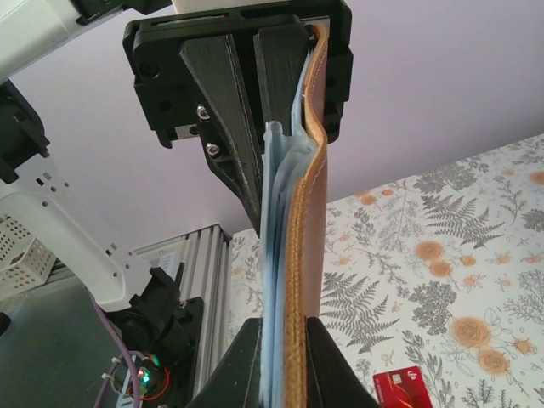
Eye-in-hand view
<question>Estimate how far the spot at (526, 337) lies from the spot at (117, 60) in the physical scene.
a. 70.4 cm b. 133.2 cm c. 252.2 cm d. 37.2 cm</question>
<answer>a</answer>
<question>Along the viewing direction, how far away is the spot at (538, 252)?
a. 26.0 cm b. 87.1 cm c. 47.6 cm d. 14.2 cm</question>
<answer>c</answer>
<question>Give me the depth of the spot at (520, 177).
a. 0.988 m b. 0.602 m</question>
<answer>b</answer>
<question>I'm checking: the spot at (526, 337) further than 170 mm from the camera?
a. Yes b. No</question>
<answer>a</answer>
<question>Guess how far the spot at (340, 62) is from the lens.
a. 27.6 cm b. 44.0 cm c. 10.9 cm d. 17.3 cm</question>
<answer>d</answer>
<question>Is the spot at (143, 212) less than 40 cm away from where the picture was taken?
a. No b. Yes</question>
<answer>a</answer>
